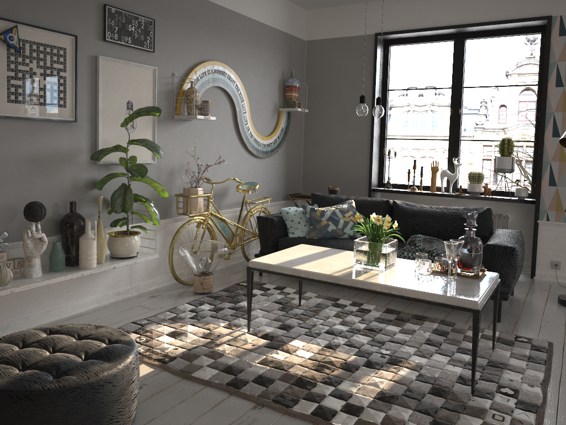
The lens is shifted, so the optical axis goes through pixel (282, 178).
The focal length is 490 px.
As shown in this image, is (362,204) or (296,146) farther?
(296,146)

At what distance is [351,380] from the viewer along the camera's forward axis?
2637 mm

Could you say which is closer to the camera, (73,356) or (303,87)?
(73,356)

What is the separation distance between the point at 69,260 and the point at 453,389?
2.56 m

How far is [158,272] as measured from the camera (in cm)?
429

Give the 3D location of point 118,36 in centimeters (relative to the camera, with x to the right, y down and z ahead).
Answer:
(-126, -109, 375)

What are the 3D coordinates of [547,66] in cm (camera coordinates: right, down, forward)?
(262, -111, 484)

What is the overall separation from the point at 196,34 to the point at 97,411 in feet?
11.3

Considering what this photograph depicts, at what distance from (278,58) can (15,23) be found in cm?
315

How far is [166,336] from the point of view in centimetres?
316

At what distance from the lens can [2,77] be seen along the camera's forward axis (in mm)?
3027

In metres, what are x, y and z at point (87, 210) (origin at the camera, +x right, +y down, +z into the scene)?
(-1.45, 0.23, 3.63)

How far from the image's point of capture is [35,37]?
3.19 metres

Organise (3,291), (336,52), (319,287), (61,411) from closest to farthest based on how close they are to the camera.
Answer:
(61,411), (3,291), (319,287), (336,52)

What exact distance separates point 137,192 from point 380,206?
88.3 inches

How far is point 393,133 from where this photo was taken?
37.5 metres

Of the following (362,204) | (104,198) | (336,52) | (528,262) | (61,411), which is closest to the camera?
(61,411)

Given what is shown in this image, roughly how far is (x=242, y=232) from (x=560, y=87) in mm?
3463

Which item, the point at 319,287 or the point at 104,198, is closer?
the point at 104,198

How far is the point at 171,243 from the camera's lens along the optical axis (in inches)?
163

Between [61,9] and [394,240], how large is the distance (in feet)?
8.99

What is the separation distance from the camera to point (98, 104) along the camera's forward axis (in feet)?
11.9

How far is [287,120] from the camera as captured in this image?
5.93 m
